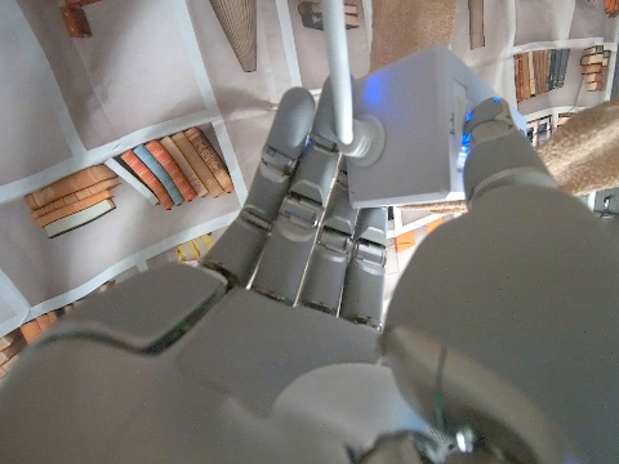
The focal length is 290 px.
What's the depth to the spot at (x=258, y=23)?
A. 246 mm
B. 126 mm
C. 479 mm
C
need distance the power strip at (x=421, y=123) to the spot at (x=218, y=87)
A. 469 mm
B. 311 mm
A
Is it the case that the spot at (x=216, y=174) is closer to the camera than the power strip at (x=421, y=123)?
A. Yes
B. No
B
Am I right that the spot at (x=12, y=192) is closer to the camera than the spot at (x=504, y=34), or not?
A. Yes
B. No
A
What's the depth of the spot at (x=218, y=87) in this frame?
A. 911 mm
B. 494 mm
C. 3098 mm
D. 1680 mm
B
